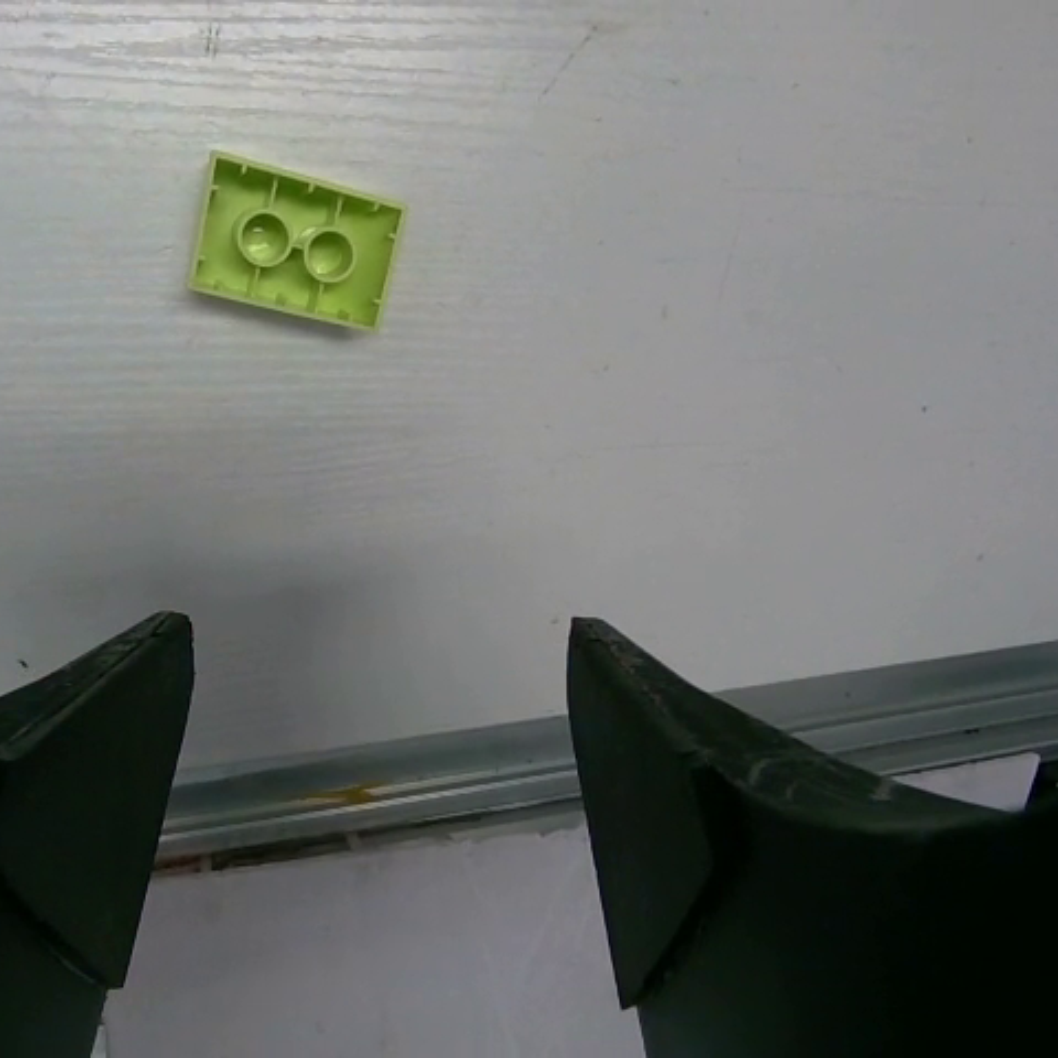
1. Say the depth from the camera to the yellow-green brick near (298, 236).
20.9 cm
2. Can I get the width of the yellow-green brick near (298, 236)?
3.2 cm
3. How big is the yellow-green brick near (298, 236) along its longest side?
4.7 cm
